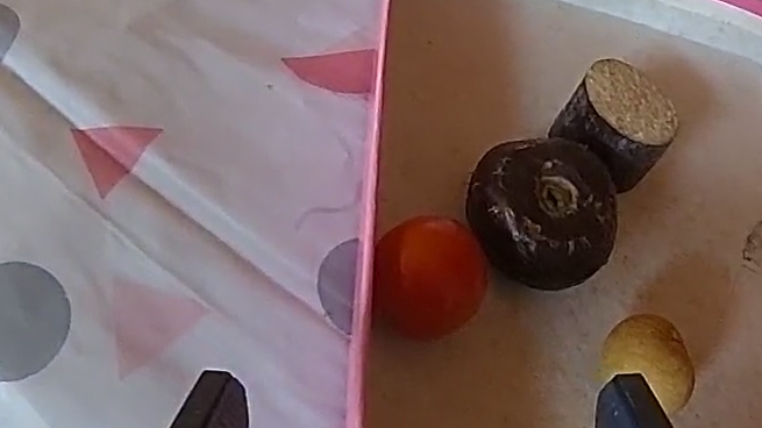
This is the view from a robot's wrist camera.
Which of the red tomato @ 427,265 or the small tan fruit @ 641,343 would a right-to-left scan of the image pass over second?
1: the red tomato
2: the small tan fruit
1
Scanning this photo from top to bottom, which do you reach first, the dark cut cylinder @ 621,118 or the red tomato @ 427,265?
1: the dark cut cylinder
2: the red tomato
1
From the camera's spot, on which side of the red tomato @ 427,265 should I tell someone to look for the small tan fruit @ 641,343, left or right?
1: left
2: right
2
